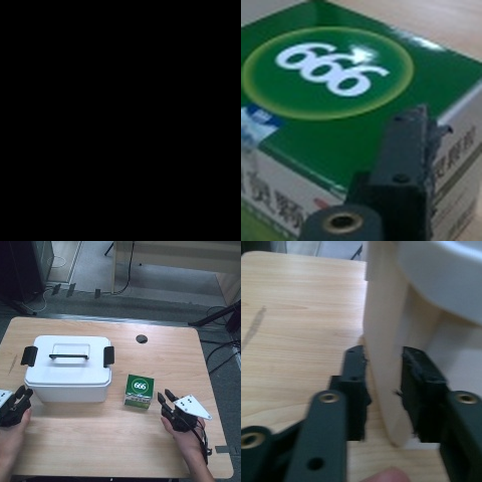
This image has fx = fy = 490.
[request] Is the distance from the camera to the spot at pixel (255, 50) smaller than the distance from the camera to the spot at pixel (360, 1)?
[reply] yes
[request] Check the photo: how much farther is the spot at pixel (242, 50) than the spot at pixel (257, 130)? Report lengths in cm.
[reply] approx. 3.2 cm
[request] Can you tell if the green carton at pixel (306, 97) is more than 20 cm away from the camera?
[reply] no
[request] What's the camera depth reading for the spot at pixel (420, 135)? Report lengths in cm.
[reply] approx. 9.3 cm
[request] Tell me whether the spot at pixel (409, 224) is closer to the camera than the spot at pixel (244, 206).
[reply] yes
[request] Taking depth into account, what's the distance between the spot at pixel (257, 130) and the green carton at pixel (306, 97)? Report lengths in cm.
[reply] approx. 1.8 cm
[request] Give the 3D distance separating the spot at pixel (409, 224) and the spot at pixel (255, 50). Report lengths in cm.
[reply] approx. 10.9 cm
